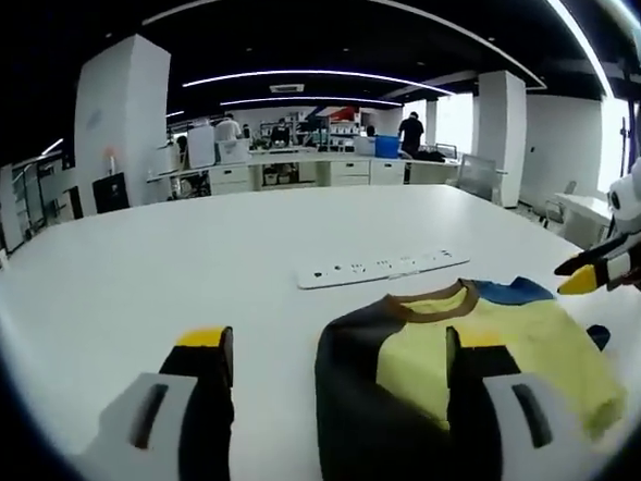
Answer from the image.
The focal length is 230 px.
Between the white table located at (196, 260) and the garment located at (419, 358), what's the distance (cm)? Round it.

It's about 40 cm.

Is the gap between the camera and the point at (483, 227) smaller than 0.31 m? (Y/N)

N

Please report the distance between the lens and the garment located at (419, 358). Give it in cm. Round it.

It's roughly 17 cm from the lens.

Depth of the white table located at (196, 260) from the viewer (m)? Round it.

Maybe 0.39 m.

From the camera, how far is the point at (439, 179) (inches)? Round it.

105 in, roughly.

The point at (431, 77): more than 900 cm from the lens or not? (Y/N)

N

